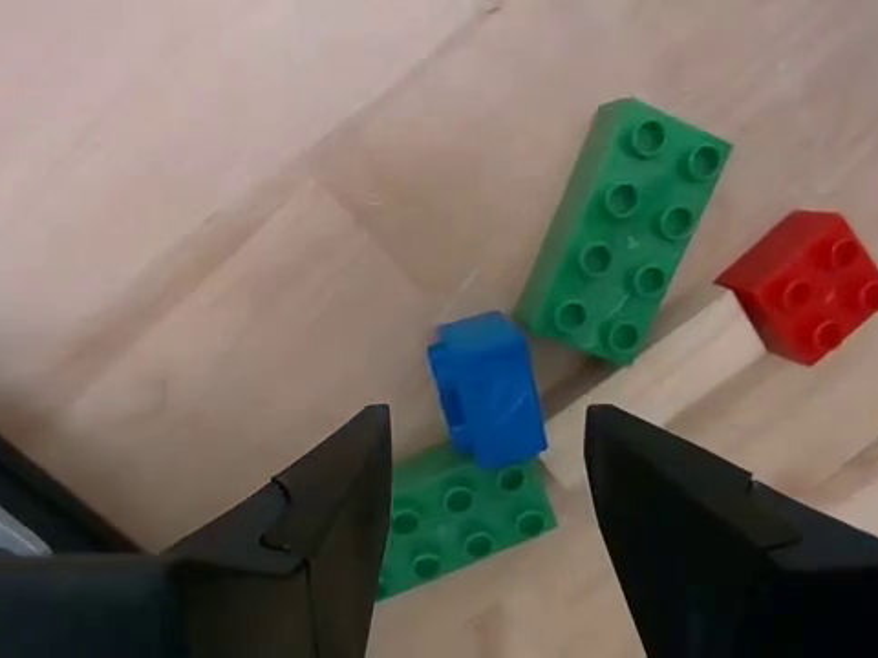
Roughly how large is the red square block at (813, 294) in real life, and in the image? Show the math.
True size ≈ 3.7 cm
Opposite edges: (766, 234), (848, 337)
Size in pixels = sqrt((848 - 766)^2 + (337 - 234)^2) = 132 px
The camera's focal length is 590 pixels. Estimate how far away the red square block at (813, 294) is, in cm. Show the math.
Distance from the camera = focal length * true size / size in pixels = 590 * 3.7 / 132 = 16.5 cm
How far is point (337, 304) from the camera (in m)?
0.169
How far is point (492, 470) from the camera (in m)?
0.166
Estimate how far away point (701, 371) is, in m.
0.172
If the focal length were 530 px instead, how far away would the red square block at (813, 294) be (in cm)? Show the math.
Distance from the camera = focal length * true size / size in pixels = 530 * 3.7 / 132 = 14.9 cm
